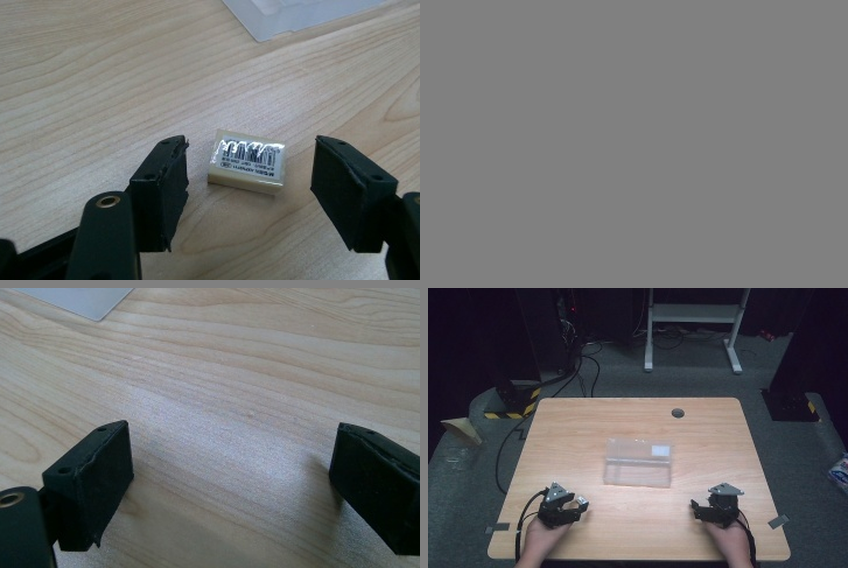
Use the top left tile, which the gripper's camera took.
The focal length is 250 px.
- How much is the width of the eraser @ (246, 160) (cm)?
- 3.2 cm
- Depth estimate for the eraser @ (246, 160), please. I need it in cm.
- 11.0 cm
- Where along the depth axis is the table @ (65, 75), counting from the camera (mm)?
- 138 mm
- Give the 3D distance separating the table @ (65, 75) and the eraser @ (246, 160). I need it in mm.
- 110 mm
